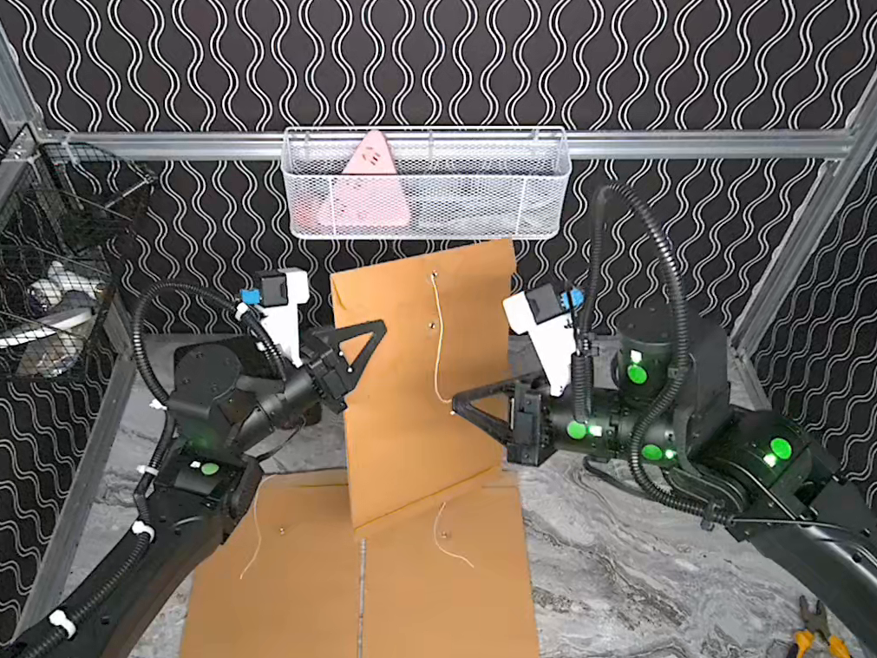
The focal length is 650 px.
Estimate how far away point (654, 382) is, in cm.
44.3
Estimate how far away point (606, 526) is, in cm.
98.1
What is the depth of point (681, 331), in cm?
41.0
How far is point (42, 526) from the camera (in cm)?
98.7
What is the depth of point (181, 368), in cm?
56.1
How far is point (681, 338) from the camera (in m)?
0.412
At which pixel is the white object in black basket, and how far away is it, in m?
(62, 303), 0.884 m
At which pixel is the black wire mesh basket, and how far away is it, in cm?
(29, 294), 85.2 cm
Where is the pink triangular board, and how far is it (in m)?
(369, 193), 0.880 m
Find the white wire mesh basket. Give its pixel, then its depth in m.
(520, 183), 0.863 m
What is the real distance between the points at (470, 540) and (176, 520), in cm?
52.3
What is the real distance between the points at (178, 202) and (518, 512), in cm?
73.7
